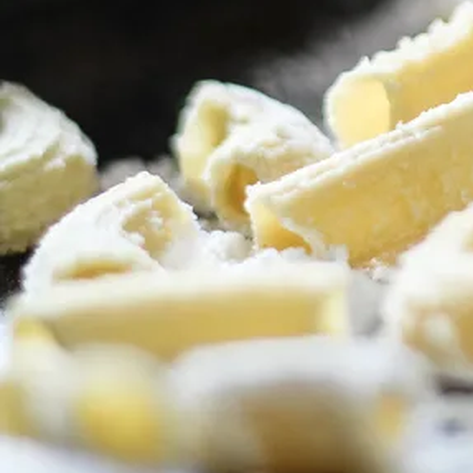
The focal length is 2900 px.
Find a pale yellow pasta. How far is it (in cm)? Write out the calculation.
Location: (185, 307)
Edge pixels: (12, 318), (345, 297)
Apparent span = √((345 − 12)² + (318 − 297)²) = 334 px
Actual span ≈ 4.0 cm
Distance = focal length × actual span ÷ apparent span = 2900 × 4.0 ÷ 334 = 34.7 cm
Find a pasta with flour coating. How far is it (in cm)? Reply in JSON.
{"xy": [386, 187], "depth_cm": 38.5}
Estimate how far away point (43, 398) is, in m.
0.334
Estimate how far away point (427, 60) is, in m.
0.412
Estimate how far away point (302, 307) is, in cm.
35.3
